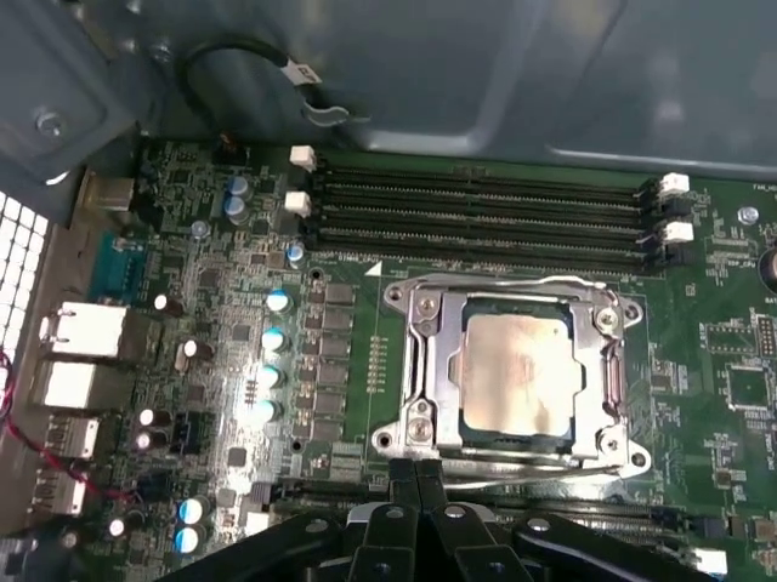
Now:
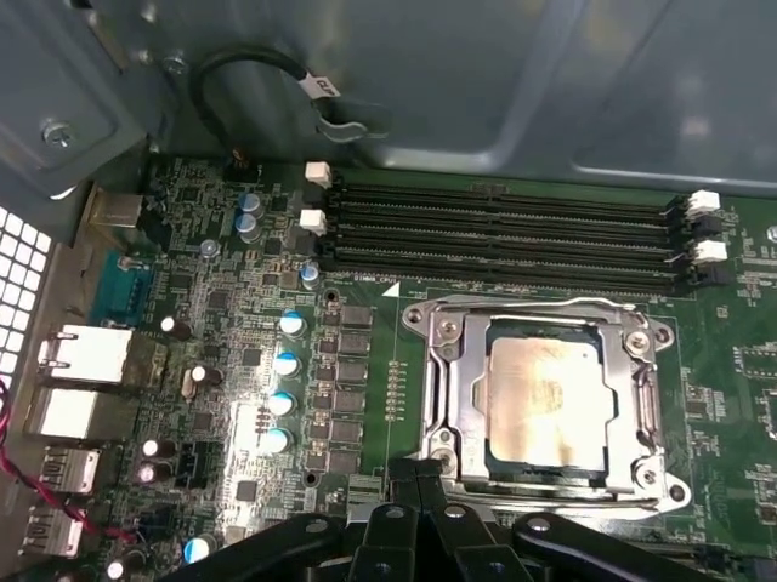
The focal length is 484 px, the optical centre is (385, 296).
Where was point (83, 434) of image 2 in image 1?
[83, 404]
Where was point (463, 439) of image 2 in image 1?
[439, 409]
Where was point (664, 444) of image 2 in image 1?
[628, 414]
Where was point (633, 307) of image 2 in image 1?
[604, 285]
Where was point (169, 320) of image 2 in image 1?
[162, 298]
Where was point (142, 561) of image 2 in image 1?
[141, 520]
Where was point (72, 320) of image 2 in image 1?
[70, 298]
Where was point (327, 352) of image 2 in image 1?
[312, 328]
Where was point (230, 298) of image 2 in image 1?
[220, 277]
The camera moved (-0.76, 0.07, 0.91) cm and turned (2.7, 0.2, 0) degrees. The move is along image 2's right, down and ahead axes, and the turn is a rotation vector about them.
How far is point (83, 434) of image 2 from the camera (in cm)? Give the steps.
In image 1: (83, 404)
Lens distortion: small
Corrected for the turn = (83, 404) rotated by (-2.7, -0.2, 0) degrees = (77, 428)
Shift in x = 77 - 83 = -6 px, too small to triangulate
Depth ~ 14.2 cm
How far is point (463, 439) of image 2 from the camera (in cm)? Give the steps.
In image 1: (439, 409)
Lens distortion: small
Corrected for the turn = (439, 409) rotated by (-2.7, -0.2, 0) degrees = (438, 433)
Shift in x = 438 - 463 = -25 px
Pixels from centre = 438 - 385 = 53 px
Depth = (focal length * move right - pixels from centre * move ahead) / shift = (484 * (-0.76) - 53 * 0.91) / (-25) = (-367.84 - 48.23) / (-25) = -416.07 / (-25) = 16.6 cm
